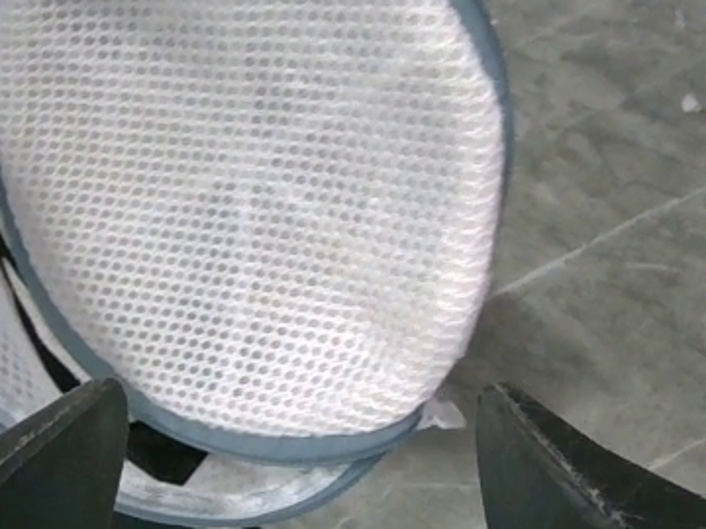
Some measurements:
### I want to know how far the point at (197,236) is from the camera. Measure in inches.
9.6in

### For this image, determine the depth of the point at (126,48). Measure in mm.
231mm

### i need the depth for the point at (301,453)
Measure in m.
0.229m

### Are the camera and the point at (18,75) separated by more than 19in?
No

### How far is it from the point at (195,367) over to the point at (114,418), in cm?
10.5cm

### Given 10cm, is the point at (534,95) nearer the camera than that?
No

